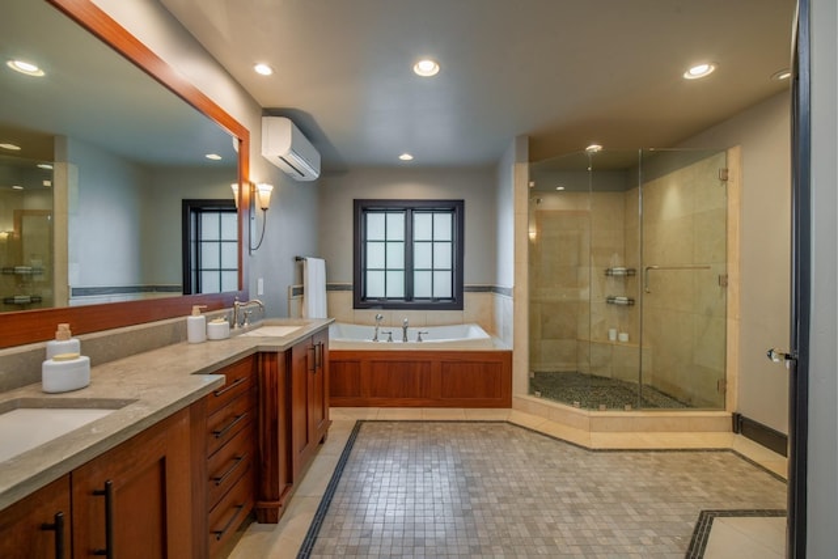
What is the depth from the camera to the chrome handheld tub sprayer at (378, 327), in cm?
422.1
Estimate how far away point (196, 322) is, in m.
1.739
